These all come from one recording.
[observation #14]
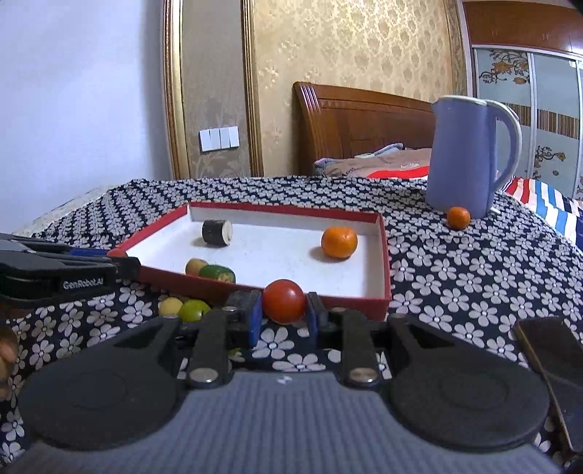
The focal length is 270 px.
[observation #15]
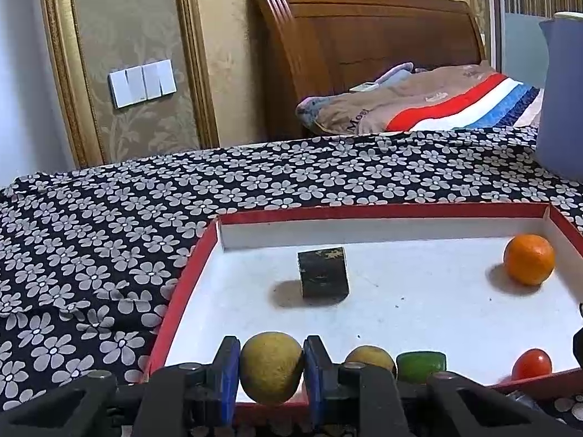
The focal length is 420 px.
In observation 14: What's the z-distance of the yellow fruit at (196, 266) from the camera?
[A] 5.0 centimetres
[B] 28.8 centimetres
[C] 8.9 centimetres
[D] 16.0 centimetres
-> [B]
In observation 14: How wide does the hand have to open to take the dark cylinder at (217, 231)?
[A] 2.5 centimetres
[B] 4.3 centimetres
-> [B]
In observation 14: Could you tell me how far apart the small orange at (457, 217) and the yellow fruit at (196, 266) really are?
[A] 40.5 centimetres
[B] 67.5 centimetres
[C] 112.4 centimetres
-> [A]
